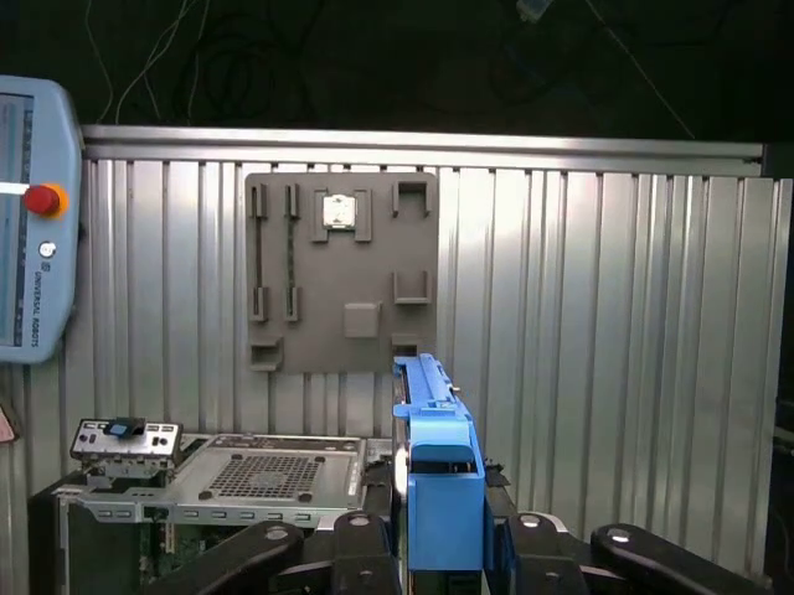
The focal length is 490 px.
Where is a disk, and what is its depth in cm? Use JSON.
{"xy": [434, 471], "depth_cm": 13.6}
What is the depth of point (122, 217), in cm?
53.4
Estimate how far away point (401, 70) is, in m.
1.303
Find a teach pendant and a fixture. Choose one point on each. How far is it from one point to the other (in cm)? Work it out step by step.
Teach pendant: pixel (31, 248), depth ≈ 50.0 cm
Fixture: pixel (341, 274), depth ≈ 53.3 cm
Offset in the image plane ≈ 31.8 cm
Depth offset = 53.3 − 50.0 = 3.3 cm
Total distance = √(offset in the image plane² + depth offset²) = √(31.8² + 3.3²) = 32.0 cm
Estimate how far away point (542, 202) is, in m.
0.538
